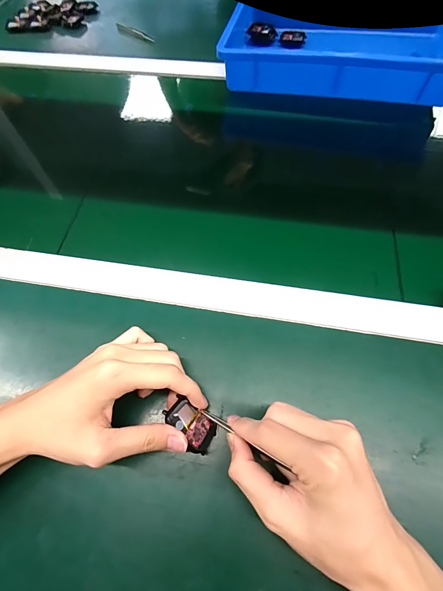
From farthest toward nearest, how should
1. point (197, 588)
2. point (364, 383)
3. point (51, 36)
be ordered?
point (51, 36)
point (364, 383)
point (197, 588)

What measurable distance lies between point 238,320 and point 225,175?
0.726 metres

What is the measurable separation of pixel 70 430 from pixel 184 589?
0.149 meters

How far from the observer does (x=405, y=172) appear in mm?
827

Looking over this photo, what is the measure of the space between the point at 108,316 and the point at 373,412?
28.3cm

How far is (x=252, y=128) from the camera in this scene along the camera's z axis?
2.845ft

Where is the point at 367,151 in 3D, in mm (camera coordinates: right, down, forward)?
(417, -411, 845)

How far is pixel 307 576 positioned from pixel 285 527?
0.227 ft

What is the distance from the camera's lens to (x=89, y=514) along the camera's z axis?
0.246 meters

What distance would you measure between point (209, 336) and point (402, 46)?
65.8cm

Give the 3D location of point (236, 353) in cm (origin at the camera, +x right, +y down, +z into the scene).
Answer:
(1.5, 5.8, 29.7)

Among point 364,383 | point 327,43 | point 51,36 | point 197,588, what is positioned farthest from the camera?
point 51,36

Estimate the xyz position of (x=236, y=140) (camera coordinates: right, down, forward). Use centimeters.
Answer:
(4.4, -46.5, 88.4)

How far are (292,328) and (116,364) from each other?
0.177 m

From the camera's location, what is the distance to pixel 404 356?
0.290m

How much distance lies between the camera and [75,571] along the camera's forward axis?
22.9cm

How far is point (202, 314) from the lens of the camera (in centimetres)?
32.0

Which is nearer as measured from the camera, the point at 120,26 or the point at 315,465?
the point at 315,465

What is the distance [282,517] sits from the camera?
0.651 ft

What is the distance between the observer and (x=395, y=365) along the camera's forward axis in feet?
0.945

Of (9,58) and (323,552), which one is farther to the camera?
(9,58)

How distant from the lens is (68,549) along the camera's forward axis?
0.775ft

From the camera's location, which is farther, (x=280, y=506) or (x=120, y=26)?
(x=120, y=26)
